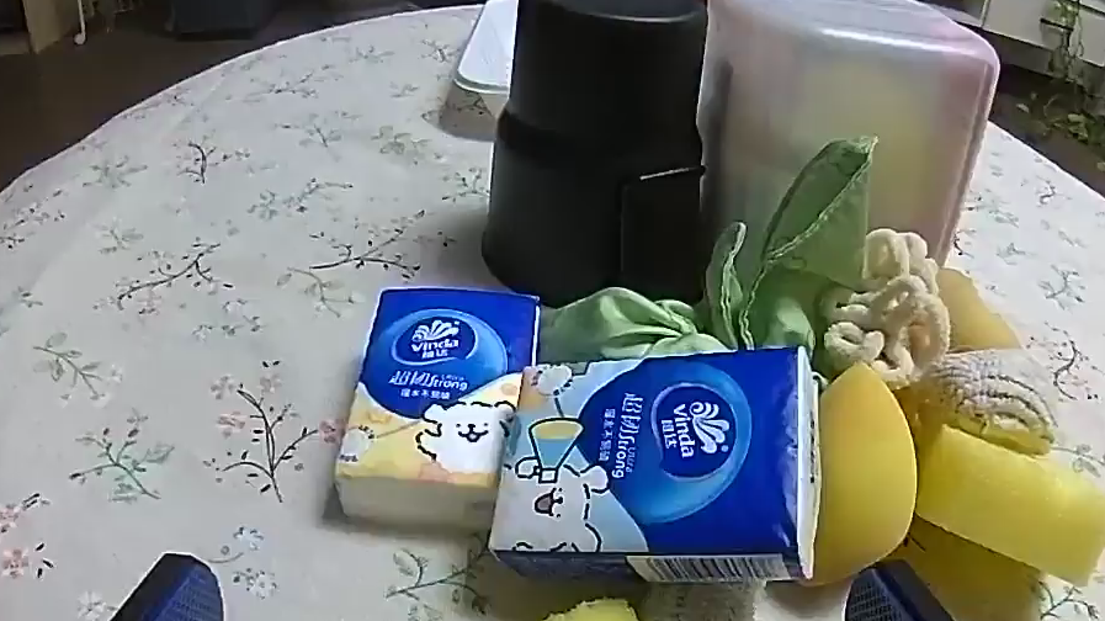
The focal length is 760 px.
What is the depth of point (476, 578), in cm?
20.0
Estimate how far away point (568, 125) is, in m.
0.255
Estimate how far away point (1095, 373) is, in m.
0.280
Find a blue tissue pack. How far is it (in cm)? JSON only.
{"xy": [669, 471], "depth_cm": 16.6}
